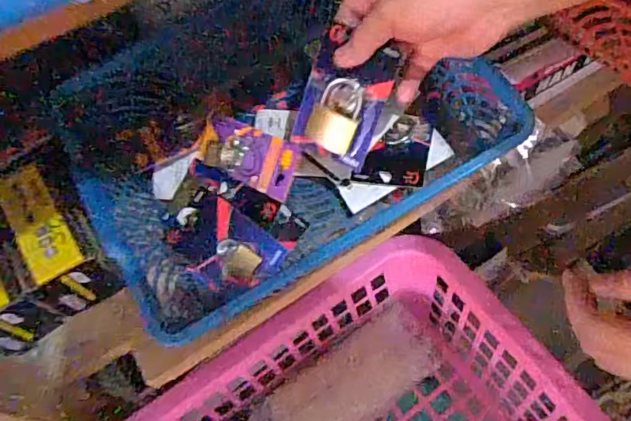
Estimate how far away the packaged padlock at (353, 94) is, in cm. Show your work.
Opposite edges: (386, 47), (342, 165)
Real size ~ 8.8 cm
Apparent size = sqrt((386 - 342)**2 + (165 - 47)**2) = 126 px
Focal length ~ 530 px
Distance from the camera = focal length * real size / apparent size = 530 * 8.8 / 126 = 37.0 cm
